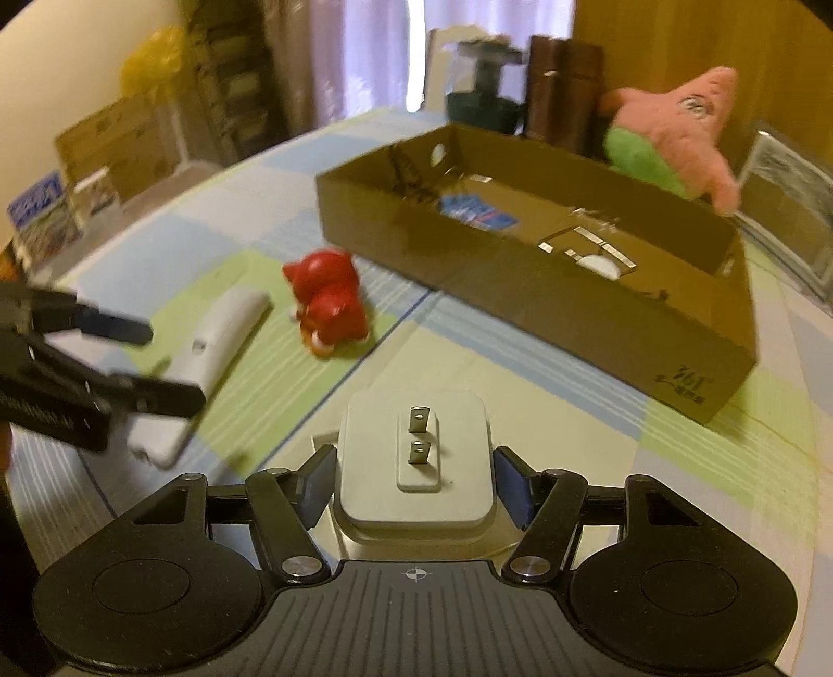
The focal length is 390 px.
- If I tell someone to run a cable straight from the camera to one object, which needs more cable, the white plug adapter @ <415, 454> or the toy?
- the toy
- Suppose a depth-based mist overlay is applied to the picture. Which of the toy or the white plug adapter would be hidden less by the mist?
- the white plug adapter
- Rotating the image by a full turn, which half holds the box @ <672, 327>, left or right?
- right
